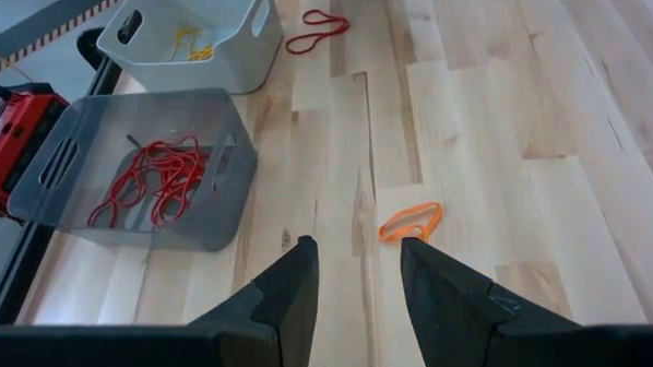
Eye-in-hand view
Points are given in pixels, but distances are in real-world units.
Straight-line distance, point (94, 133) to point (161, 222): 5 inches.
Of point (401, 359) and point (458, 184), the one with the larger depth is point (458, 184).
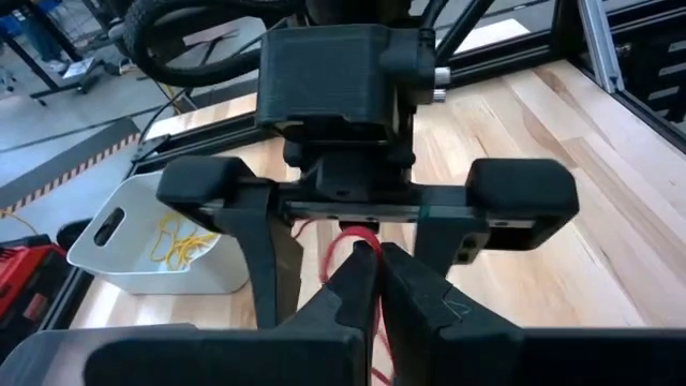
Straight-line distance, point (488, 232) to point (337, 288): 3 inches.
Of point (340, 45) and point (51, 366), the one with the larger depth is point (51, 366).
